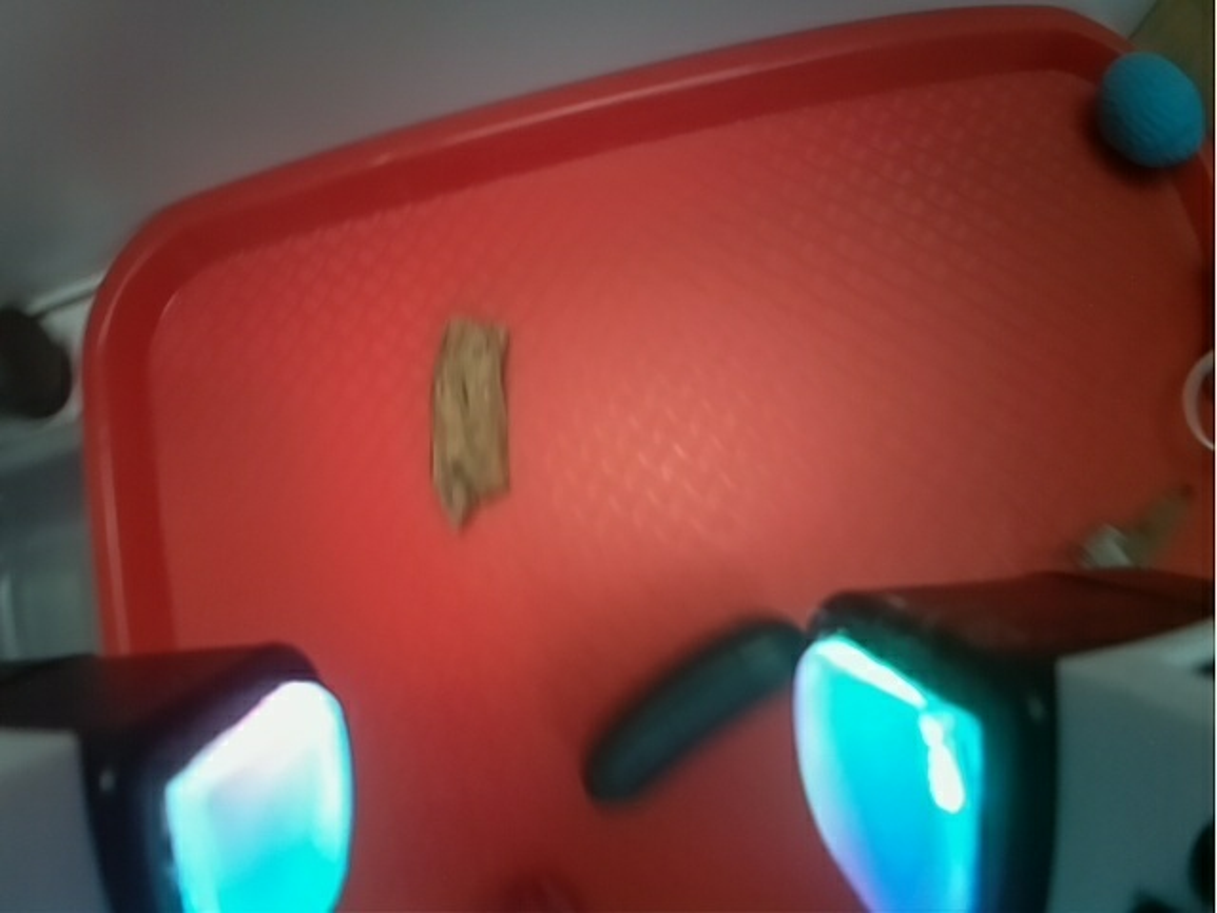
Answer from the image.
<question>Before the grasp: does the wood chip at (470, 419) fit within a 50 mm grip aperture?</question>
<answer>Yes</answer>
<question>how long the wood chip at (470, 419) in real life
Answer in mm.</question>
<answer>63 mm</answer>
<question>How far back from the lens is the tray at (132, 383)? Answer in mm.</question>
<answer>211 mm</answer>
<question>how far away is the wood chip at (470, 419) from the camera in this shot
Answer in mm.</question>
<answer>192 mm</answer>
